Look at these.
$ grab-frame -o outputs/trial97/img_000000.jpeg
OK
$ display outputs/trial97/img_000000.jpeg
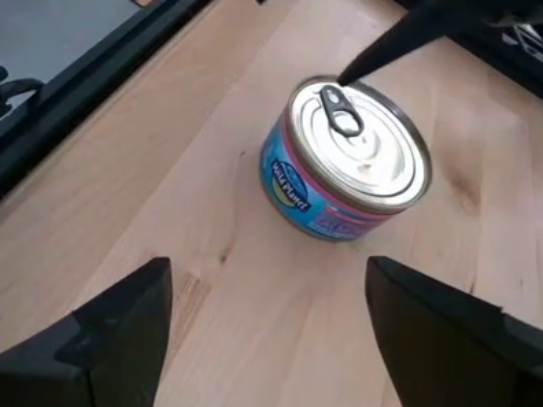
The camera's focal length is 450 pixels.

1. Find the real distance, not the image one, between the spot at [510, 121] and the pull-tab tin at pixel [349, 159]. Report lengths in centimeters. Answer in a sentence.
Between the spot at [510, 121] and the pull-tab tin at pixel [349, 159], the distance is 27.1 cm.
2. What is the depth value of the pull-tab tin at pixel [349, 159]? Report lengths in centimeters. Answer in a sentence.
From the viewpoint of this photo, the pull-tab tin at pixel [349, 159] is 22.6 cm away.
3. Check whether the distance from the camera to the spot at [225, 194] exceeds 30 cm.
No.
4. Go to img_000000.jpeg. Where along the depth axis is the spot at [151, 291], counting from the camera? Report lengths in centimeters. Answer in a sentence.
The camera's distance to the spot at [151, 291] comes out to 8.5 cm.
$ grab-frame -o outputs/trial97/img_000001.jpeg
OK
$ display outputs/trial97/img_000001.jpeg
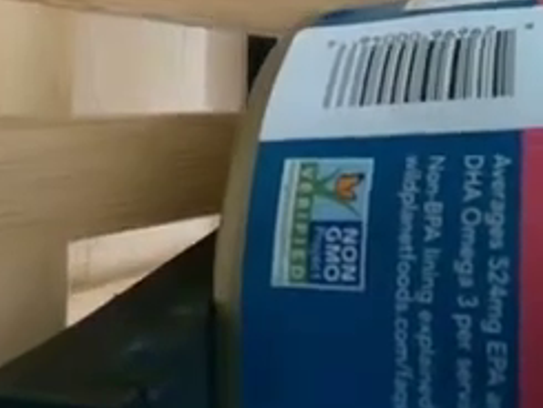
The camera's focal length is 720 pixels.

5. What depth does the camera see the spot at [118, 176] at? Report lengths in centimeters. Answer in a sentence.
Seen from the camera, the spot at [118, 176] lies at a depth of 9.5 cm.
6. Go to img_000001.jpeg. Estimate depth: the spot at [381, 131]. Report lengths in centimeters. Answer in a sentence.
The distance between the lens and the spot at [381, 131] is 7.9 cm.
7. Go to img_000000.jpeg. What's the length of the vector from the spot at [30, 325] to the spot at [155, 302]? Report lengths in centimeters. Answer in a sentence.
The Euclidean distance from the spot at [30, 325] to the spot at [155, 302] measures 10.1 cm.
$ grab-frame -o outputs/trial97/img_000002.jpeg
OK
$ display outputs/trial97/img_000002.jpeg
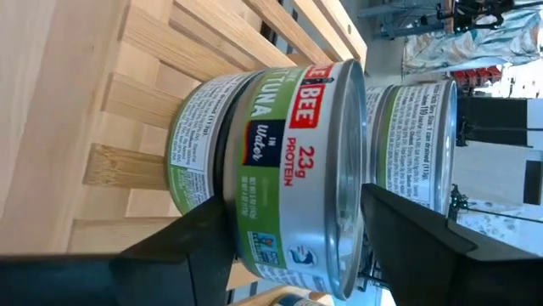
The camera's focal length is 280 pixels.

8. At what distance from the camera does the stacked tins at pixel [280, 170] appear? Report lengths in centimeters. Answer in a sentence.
Looking through the camera, the stacked tins at pixel [280, 170] are about 8.4 cm away.
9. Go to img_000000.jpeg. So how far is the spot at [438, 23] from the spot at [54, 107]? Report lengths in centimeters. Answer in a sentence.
The direct distance between the spot at [438, 23] and the spot at [54, 107] works out to 17.6 cm.
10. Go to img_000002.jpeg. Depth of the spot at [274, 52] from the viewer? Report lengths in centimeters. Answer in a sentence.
From the lens, the spot at [274, 52] is about 19.3 cm away.
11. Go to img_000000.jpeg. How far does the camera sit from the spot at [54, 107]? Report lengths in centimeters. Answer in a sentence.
Along the camera's viewing axis, the spot at [54, 107] is 21.2 cm out.
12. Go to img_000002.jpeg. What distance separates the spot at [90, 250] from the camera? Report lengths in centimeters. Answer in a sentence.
From where the picture was taken, the spot at [90, 250] is about 10.8 cm away.
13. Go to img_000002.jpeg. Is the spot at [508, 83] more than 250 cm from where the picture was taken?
Yes.
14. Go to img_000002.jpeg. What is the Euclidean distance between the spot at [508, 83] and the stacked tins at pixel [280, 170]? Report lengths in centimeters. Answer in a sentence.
The spot at [508, 83] and the stacked tins at pixel [280, 170] sit about 448.1 cm from each other.
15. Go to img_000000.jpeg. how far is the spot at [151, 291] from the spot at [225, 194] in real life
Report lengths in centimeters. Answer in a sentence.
The distance separating the spot at [225, 194] and the spot at [151, 291] is roughly 15.0 cm.
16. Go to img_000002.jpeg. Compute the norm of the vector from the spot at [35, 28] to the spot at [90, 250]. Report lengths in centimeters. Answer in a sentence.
A string stretched from the spot at [35, 28] to the spot at [90, 250] would measure 20.4 cm.
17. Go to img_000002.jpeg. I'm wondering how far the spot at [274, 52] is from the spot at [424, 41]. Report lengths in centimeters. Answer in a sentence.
The 3D distance between the spot at [424, 41] and the spot at [274, 52] comes to 413.0 cm.
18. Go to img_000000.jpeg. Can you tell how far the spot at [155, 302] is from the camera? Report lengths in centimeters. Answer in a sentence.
The distance between the lens and the spot at [155, 302] is 8.7 cm.
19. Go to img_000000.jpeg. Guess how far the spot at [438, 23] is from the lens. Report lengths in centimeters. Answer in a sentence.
The picture puts the spot at [438, 23] at a depth of 18.5 cm.
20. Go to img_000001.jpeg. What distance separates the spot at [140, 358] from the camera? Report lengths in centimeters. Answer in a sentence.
Looking through the camera, the spot at [140, 358] is about 6.7 cm away.
